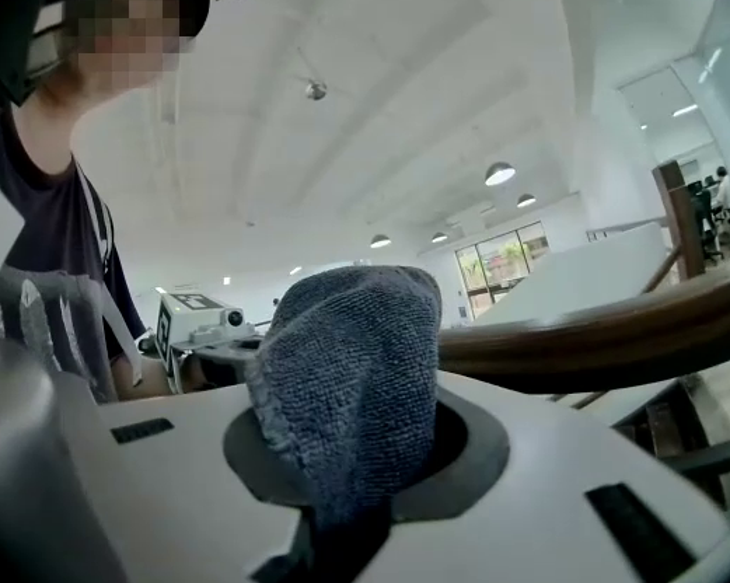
Let me know the depth of pixel <328, 114>. Give it in m.
roughly 2.25 m

How far back from the lens is pixel <395, 164>? Give it in m.
roughly 3.53 m

Which is closer to where the photo was taken from, pixel <273, 170> or pixel <318, 131>?
pixel <318, 131>

Who's farther from the camera here, pixel <178, 231> or pixel <283, 101>?
pixel <178, 231>

What is the depth value of pixel <506, 238>? Give it in m.
roughly 6.22 m

